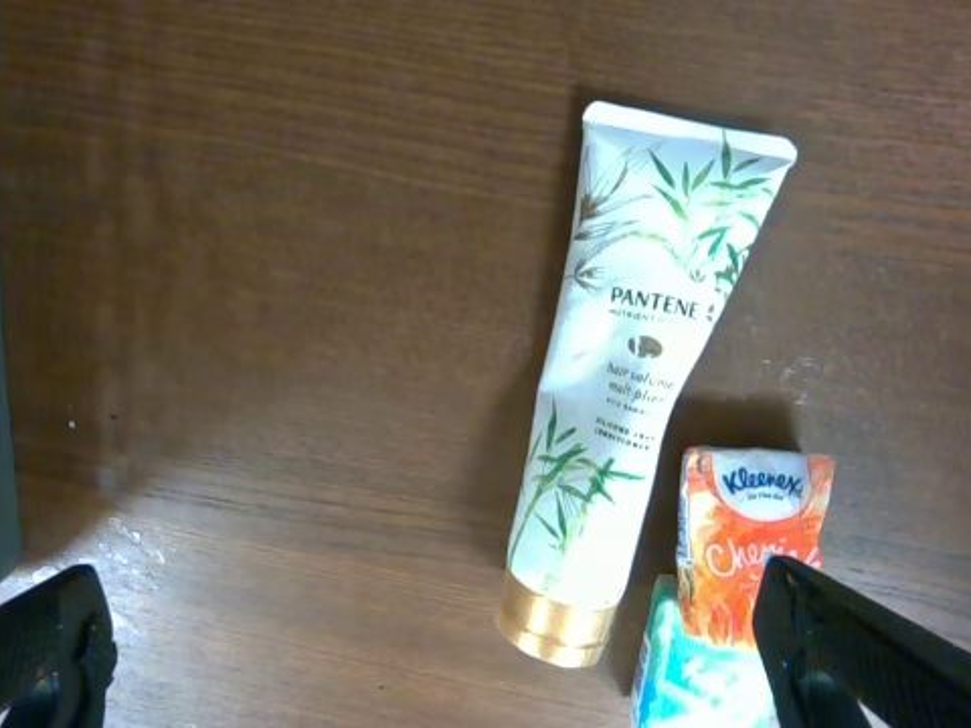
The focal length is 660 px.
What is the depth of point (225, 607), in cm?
33.0
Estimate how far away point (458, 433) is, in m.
0.291
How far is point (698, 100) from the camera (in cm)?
24.6
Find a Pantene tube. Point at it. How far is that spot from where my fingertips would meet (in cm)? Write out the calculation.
Where the fingertips would meet: pixel (430, 598), depth ≈ 9.5 cm
Pantene tube: pixel (680, 178), depth ≈ 23.4 cm
Forward = object depth − fingertip depth = 23.4 − 9.5 = 13.9 cm
Right of the fingertips ≈ 8.8 cm
Down from the fingertips ≈ -10.0 cm
Total distance = √(forward² + right² + down²) = √(13.9² + 8.8² + (-10.0)²) = 19.3 cm
